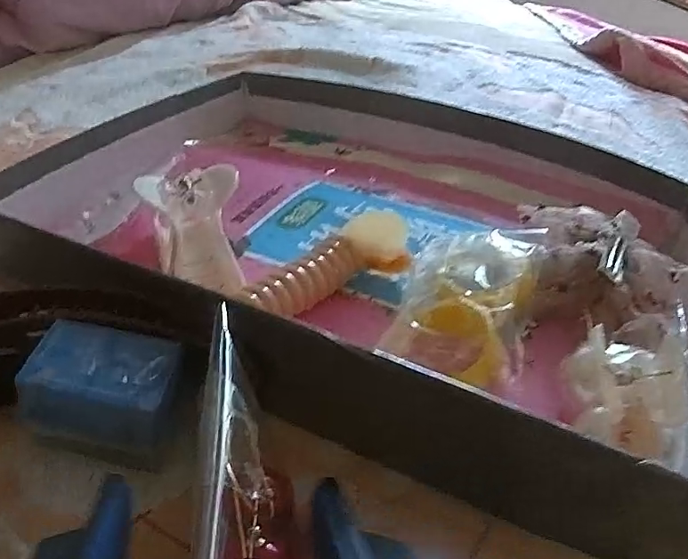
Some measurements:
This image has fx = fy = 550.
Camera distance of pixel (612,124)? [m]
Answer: Approximately 0.466m.
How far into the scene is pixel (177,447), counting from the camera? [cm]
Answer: About 14.1cm from the camera.
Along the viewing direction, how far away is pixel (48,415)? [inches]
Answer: Roughly 4.8in from the viewpoint.
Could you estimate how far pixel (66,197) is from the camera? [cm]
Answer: Roughly 24.8cm.
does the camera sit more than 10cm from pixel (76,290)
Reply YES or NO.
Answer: YES.
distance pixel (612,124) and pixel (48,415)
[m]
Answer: 0.517m or so.
